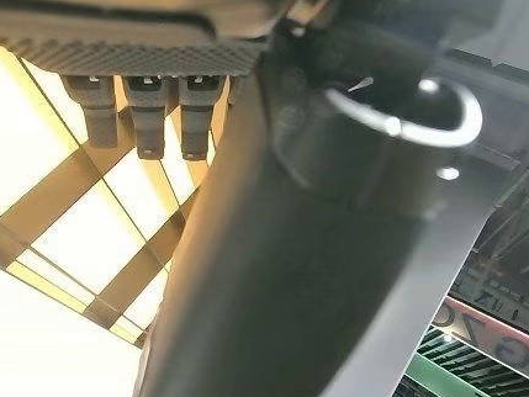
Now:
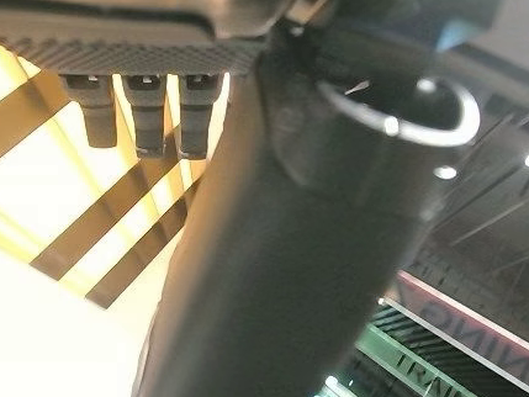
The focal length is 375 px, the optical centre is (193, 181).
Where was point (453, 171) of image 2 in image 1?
on the gripper
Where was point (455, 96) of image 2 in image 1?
on the gripper
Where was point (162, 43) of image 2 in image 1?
on the gripper
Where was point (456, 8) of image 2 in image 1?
on the gripper
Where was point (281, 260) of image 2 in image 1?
on the gripper
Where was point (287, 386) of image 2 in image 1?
on the gripper
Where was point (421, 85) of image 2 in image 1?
on the gripper
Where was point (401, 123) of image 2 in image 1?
on the gripper
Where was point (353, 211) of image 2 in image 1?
on the gripper
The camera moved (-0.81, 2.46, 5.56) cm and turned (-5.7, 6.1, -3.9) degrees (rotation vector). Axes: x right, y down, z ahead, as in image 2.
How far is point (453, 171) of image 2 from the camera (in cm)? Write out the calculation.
Match in image 1: it moves with the camera, so can't triangulate
Depth by eye: about 5.4 cm
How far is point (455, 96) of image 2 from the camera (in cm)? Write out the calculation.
Match in image 1: it moves with the camera, so can't triangulate
Depth by eye: about 5.5 cm
